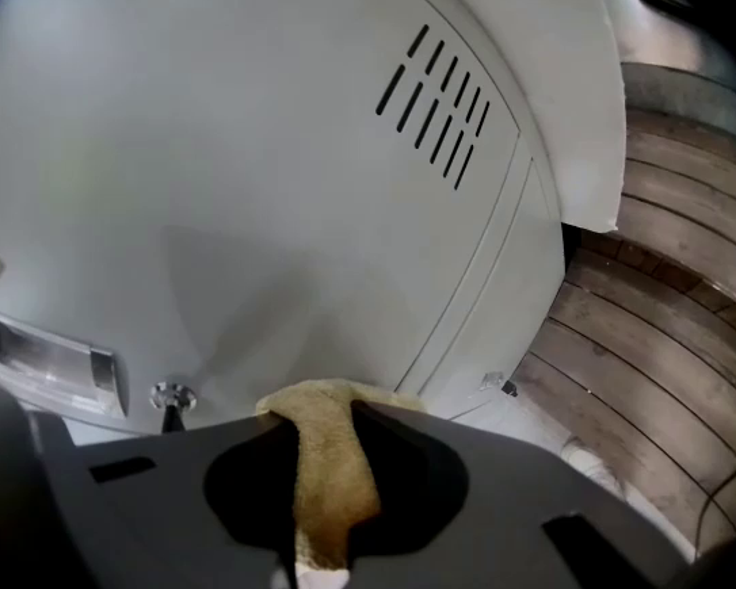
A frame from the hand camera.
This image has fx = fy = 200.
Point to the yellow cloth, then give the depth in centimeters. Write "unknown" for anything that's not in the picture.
x=327, y=473, 8 cm
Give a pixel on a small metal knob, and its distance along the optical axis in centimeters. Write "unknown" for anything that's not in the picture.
x=174, y=400, 6 cm
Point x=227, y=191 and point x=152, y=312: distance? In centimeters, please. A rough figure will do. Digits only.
5
